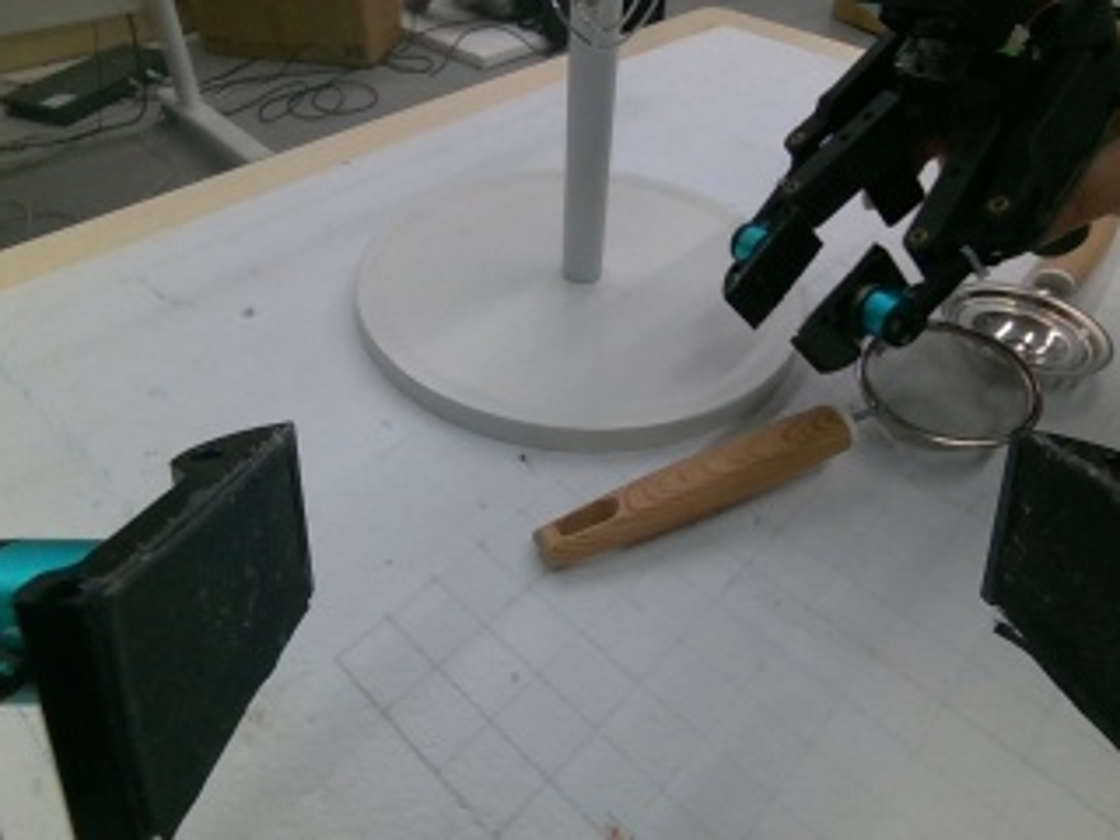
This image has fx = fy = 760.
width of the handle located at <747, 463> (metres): 0.021
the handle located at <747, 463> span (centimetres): 12.1
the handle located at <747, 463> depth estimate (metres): 0.264
